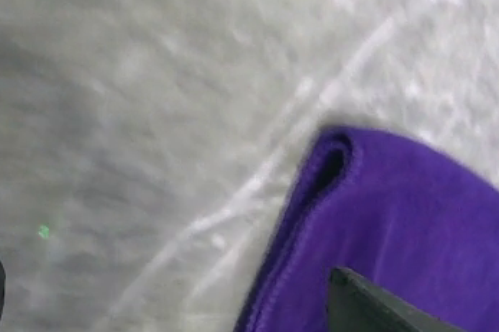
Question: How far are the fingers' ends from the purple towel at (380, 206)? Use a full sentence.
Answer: From the fingertips, the distance to the purple towel comes to 16.1 centimeters.

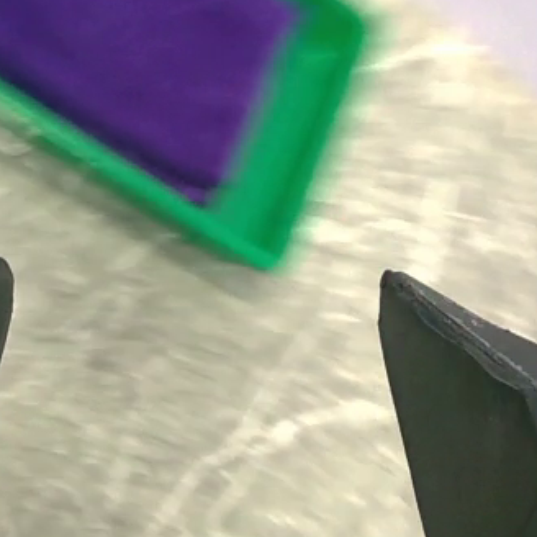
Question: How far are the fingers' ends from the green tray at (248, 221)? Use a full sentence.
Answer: From the fingertips, the distance to the green tray comes to 34.3 centimeters.

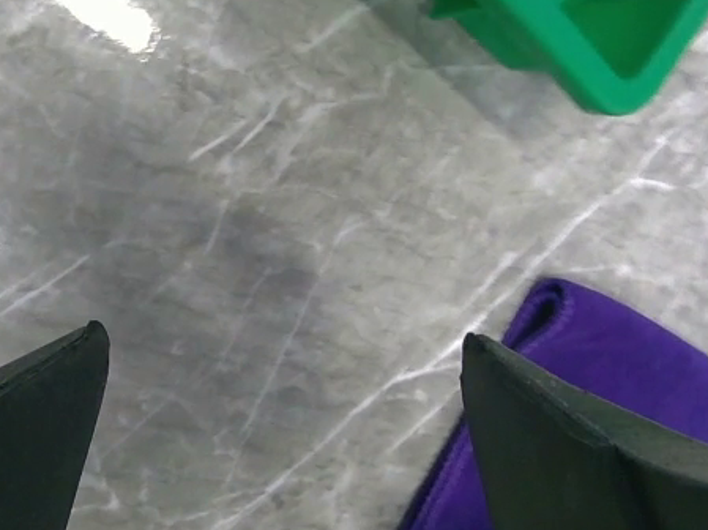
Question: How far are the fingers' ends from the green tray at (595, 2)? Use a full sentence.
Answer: From the fingertips, the distance to the green tray comes to 18.6 centimeters.

